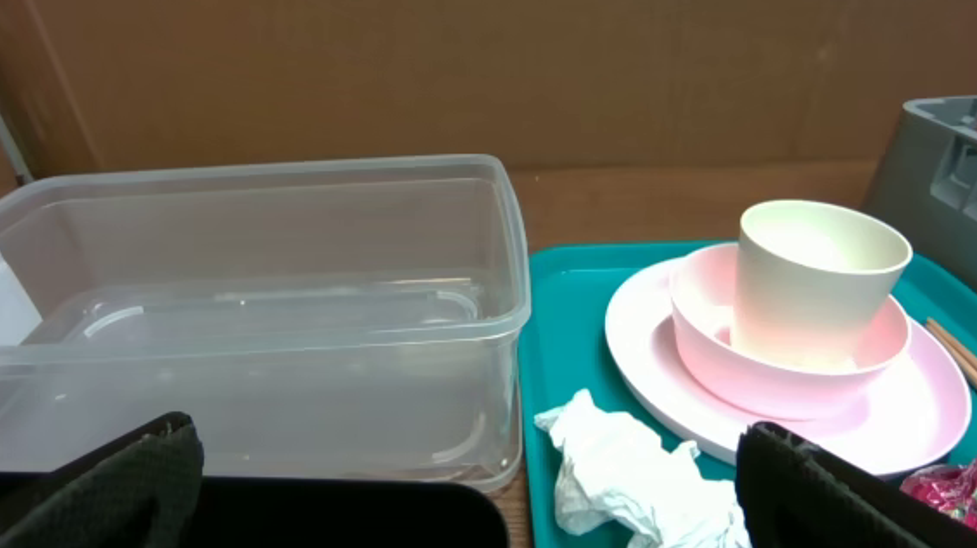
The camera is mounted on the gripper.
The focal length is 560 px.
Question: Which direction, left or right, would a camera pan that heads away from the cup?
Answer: left

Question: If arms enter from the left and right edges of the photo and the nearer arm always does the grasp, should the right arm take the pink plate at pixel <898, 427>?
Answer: yes

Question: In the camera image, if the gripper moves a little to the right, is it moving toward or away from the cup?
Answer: toward

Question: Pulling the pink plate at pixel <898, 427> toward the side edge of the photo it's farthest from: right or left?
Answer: left

